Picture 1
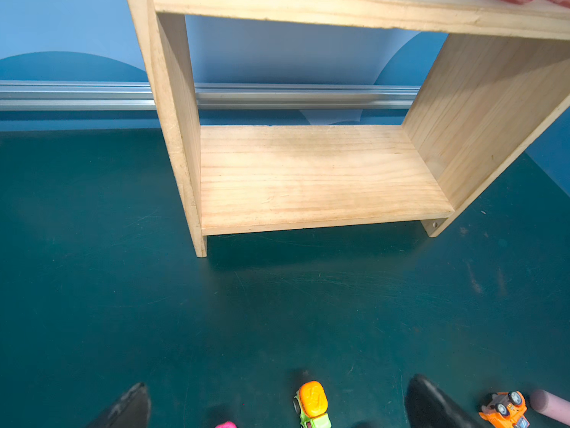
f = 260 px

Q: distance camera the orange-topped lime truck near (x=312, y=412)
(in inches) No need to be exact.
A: 10 inches.
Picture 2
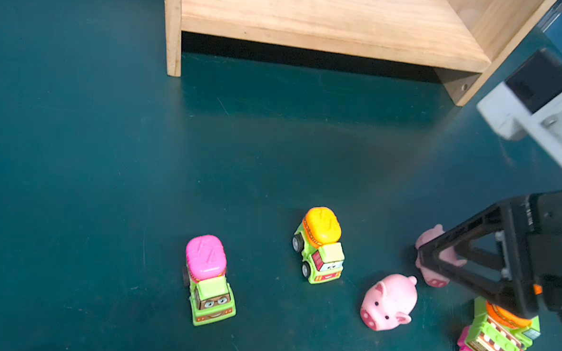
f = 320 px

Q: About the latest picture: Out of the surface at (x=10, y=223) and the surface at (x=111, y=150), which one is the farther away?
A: The surface at (x=111, y=150).
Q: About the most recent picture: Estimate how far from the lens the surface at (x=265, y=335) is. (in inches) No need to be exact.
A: 9 inches.
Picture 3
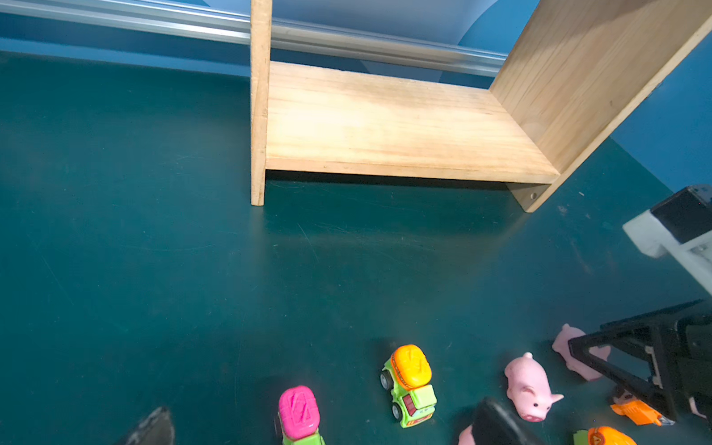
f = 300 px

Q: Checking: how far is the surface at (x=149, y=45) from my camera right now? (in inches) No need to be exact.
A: 17 inches.
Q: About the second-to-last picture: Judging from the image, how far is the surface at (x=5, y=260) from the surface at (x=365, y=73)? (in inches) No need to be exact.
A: 17 inches.
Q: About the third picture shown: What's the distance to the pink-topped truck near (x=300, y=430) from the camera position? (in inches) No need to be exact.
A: 7 inches.
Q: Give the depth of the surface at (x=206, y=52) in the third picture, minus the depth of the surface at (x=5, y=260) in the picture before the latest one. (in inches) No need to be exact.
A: 10 inches.
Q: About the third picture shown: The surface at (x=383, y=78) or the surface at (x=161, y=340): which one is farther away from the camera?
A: The surface at (x=383, y=78).
